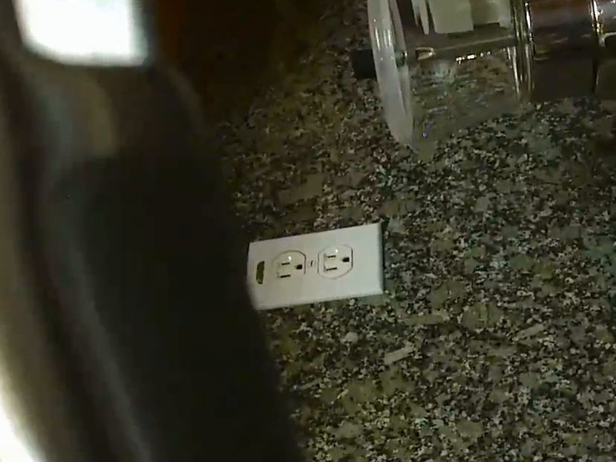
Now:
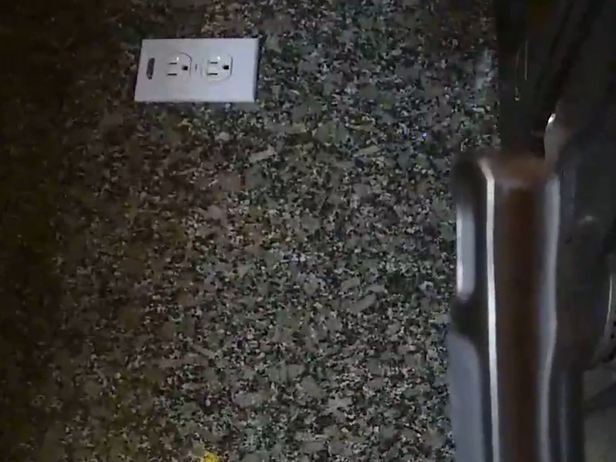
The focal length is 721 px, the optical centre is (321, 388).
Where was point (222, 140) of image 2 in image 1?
[349, 342]
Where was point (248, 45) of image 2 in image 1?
[369, 231]
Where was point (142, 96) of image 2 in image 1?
[253, 304]
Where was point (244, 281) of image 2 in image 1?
out of view
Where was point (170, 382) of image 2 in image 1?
out of view
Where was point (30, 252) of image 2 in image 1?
out of view
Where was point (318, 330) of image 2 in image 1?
out of view
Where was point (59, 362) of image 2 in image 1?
out of view
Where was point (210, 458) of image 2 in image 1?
out of view
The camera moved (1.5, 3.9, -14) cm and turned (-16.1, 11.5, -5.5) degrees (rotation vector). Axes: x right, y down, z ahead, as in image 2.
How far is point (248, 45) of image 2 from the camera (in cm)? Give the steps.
In image 1: (369, 231)
Lens distortion: too large to triangulate
Depth ≈ 66.6 cm
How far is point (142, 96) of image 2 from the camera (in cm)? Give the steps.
In image 1: (253, 304)
Lens distortion: too large to triangulate
Depth ≈ 65.8 cm
